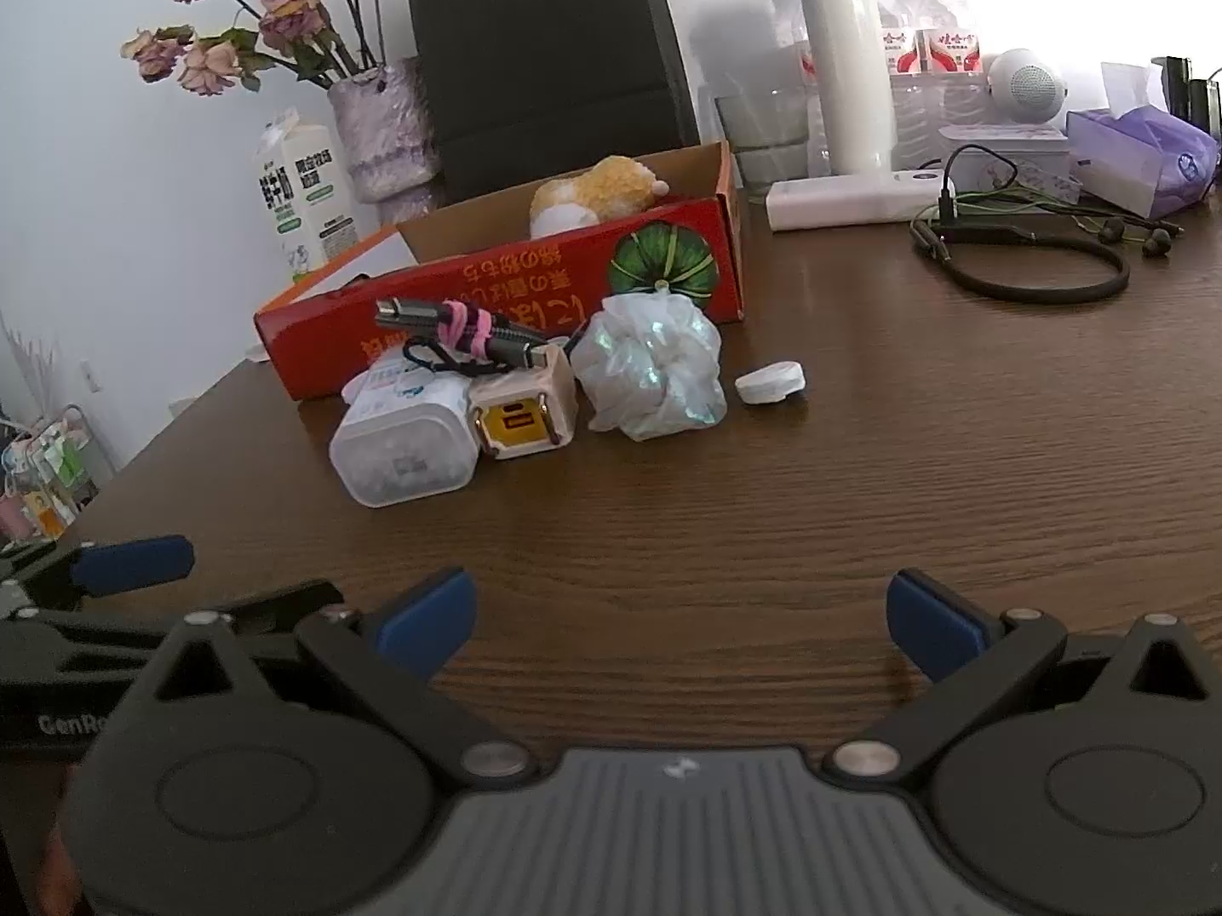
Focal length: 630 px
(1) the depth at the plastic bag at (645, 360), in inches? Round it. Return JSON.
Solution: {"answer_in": 9}
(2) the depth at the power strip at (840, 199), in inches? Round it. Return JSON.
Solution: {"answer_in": 18}
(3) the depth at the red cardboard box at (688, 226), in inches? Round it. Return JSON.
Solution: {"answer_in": 12}
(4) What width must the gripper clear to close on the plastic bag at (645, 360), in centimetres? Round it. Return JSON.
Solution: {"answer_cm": 6}
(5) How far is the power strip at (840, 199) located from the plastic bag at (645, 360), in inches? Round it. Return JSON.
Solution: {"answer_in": 11}
